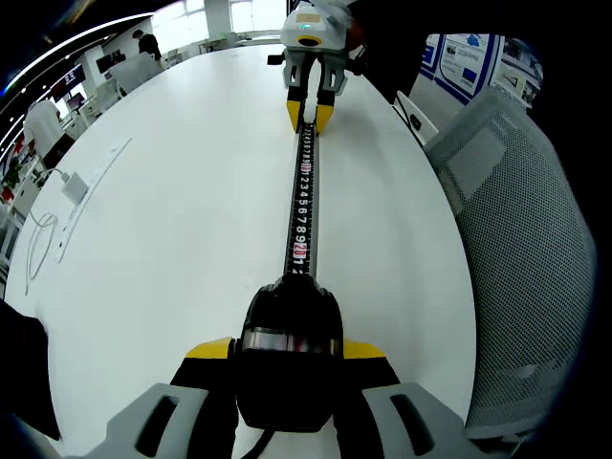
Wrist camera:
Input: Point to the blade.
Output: 303,205
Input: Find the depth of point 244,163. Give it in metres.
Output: 0.229 m
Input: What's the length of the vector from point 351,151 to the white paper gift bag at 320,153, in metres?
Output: no white paper gift bag in view
